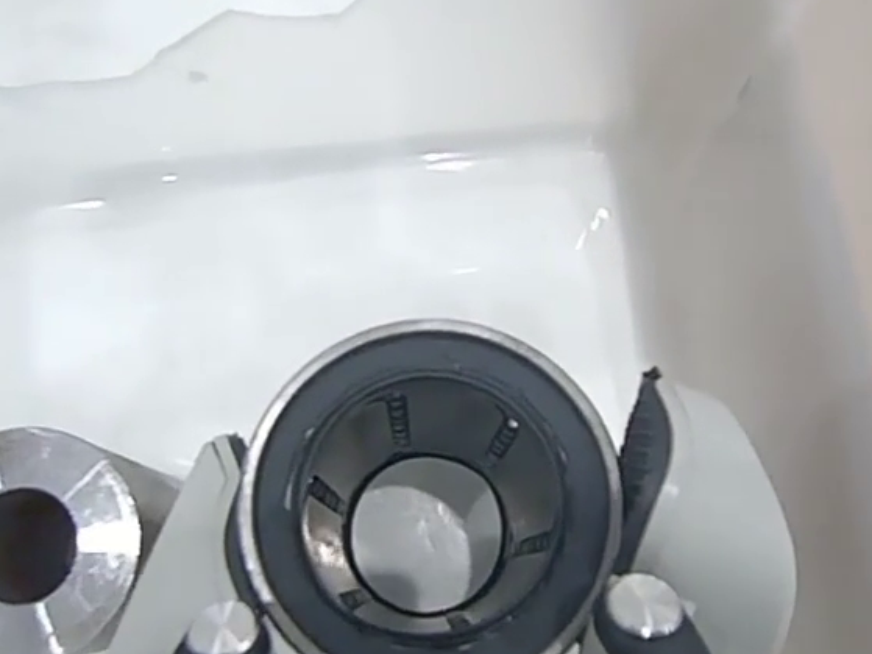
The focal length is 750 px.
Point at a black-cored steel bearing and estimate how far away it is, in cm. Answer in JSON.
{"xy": [317, 425], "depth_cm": 10.4}
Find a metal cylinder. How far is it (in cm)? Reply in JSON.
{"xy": [33, 534], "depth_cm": 11.9}
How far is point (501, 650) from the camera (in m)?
0.096
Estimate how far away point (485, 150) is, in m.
0.180
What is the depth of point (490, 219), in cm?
17.9
